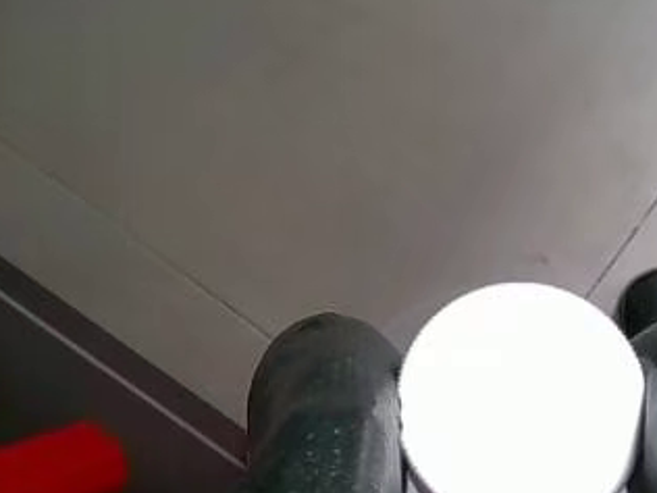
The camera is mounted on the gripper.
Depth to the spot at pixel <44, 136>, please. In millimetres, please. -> 748 mm
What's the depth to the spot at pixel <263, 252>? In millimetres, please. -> 687 mm
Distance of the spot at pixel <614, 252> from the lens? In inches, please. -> 23.5 in
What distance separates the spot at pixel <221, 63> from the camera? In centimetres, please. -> 69.0 cm
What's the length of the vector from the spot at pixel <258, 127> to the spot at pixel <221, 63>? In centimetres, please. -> 5.9 cm
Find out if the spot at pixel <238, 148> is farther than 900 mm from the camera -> no
